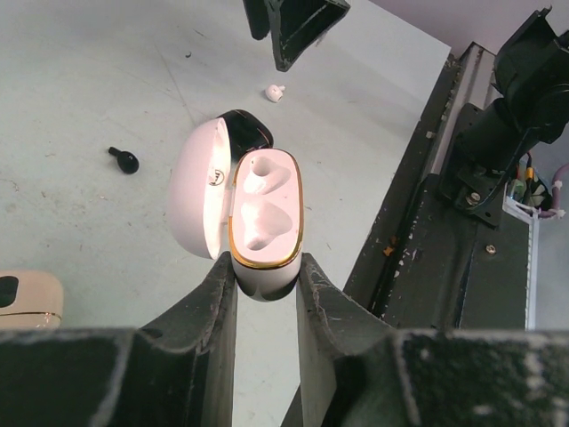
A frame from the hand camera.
Tell me the distance between the closed cream case at (4, 298) and the open white charging case at (265, 213). [millimetres] Reply in plain English.

My estimate is 170 mm.

Depth check: is the open white charging case at (265, 213) in front of pixel (517, 101) from the camera's point of view? (Y/N)

Y

Next: the closed cream case at (4, 298) or pixel (252, 310), which is closer to the camera? Reply in plain English.

The nearer one is the closed cream case at (4, 298).

camera to pixel (214, 228) distance pls
[millimetres] Reply in plain English.

Approximately 110 mm.

Quick one: depth of pixel (391, 143), in millimetres? Reply in plain English.

I'd say 423 mm.

Given 400 mm, is pixel (242, 319) nearer the camera than that? (Y/N)

Y

Can you tell how far pixel (29, 126) is from the camera, in millimetres? Reply in plain English.

Somewhere near 293 mm.

